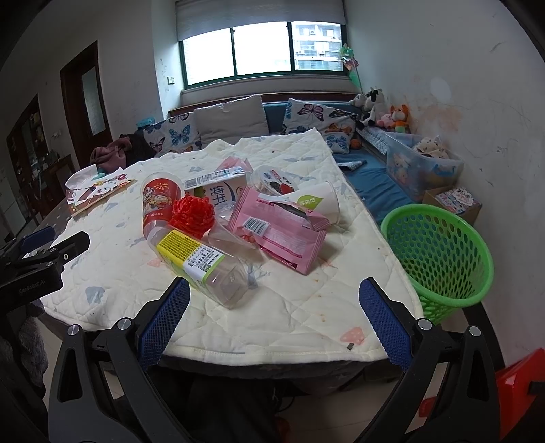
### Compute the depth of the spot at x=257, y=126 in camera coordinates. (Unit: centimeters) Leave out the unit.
157.3

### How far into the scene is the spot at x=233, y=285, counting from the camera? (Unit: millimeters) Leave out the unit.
207

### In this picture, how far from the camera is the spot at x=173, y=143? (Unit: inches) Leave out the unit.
63.0

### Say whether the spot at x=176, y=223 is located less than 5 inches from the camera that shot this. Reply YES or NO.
NO

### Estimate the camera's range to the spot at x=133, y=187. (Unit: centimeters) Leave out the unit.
52.6

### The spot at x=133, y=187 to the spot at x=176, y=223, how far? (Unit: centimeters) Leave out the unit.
42.2

